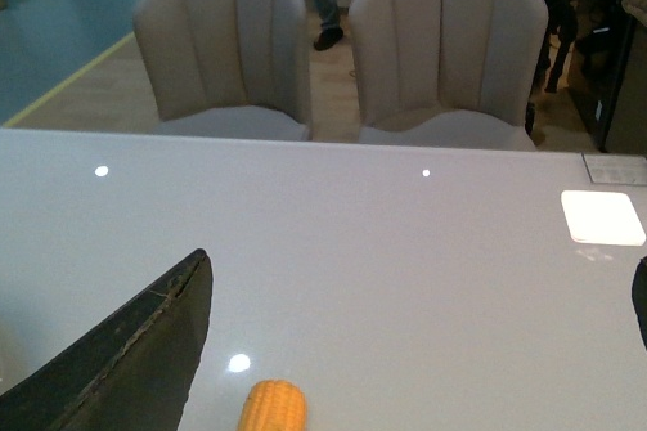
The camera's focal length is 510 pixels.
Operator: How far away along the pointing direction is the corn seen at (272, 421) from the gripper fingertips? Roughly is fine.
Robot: approximately 15 centimetres
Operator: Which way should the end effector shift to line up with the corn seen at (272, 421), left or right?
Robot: left
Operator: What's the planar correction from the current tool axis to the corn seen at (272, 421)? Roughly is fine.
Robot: 9 centimetres to the left, then 29 centimetres down
